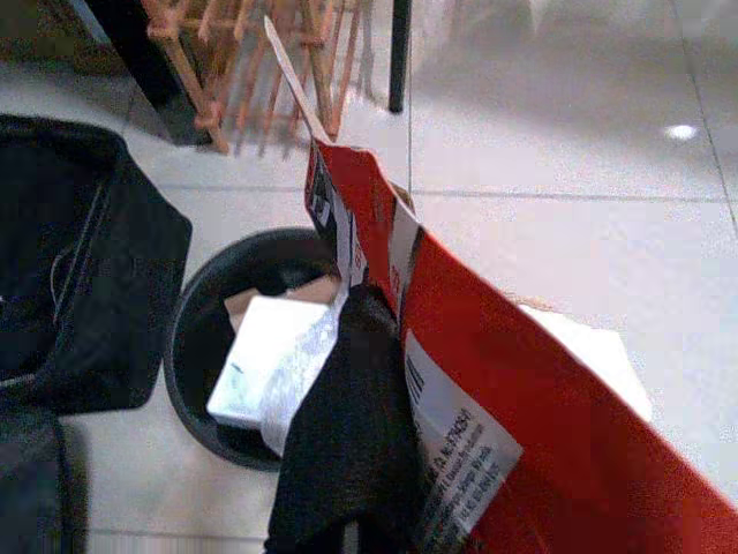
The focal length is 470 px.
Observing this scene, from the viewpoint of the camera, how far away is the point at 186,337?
1.536 ft

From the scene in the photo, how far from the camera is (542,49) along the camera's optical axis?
34.05 inches

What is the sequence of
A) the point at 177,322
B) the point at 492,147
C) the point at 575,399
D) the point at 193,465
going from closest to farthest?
the point at 575,399 → the point at 177,322 → the point at 193,465 → the point at 492,147

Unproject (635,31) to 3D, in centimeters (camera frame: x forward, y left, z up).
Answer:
(87.2, -50.1, 45.5)

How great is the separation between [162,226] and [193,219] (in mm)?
108

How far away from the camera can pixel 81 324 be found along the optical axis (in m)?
0.490

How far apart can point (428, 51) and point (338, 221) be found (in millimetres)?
865

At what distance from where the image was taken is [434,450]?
0.063 m

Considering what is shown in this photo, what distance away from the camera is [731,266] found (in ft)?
2.276

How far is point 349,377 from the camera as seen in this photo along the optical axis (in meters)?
0.065

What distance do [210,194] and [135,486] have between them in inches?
17.27

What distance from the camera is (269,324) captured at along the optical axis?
0.497m

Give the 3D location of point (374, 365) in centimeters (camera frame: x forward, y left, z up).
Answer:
(6.7, -0.1, -1.3)

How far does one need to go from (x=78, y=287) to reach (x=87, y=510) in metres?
0.330

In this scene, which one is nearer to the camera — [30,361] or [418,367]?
[418,367]

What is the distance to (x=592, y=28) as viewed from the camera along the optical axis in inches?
34.63

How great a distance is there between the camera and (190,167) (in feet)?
2.559

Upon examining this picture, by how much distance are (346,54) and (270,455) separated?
0.717 m

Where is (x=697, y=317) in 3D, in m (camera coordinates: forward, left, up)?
(0.668, -0.471, -0.063)

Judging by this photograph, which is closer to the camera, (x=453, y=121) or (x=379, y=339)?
(x=379, y=339)

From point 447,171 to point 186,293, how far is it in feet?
1.575

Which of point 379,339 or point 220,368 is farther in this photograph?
point 220,368

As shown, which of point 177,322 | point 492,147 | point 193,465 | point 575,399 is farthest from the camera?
point 492,147
